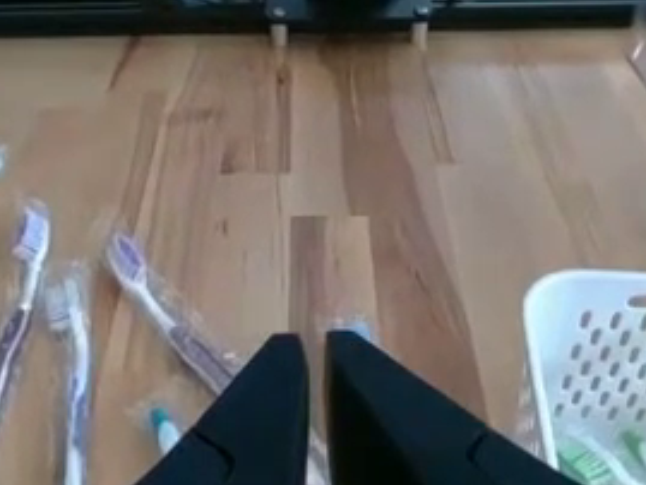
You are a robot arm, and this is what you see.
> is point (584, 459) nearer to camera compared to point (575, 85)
Yes.
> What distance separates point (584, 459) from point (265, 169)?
247 mm.
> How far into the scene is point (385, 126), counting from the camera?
514 mm.
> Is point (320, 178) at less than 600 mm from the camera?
Yes.
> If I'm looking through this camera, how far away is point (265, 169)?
476 mm.
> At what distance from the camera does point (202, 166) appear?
477 mm.
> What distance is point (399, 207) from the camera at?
454 mm.
